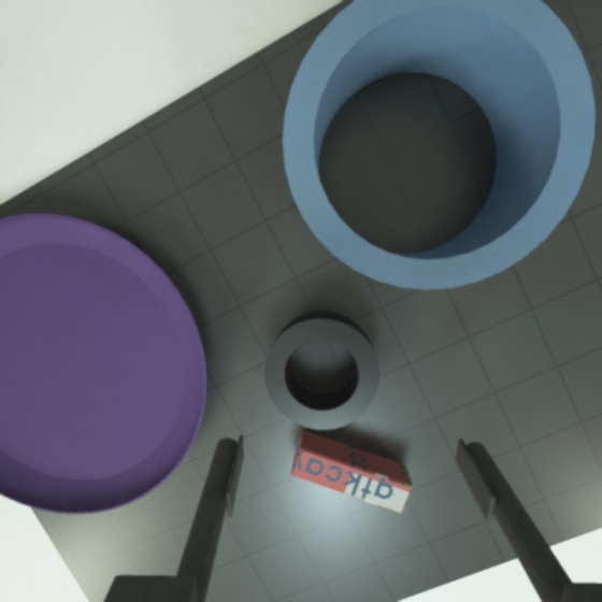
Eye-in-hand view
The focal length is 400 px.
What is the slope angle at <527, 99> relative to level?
90 deg
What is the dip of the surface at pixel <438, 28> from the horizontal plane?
90 deg
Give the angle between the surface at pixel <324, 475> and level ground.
0 deg
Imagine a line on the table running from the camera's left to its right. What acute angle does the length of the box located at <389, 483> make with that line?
18 deg
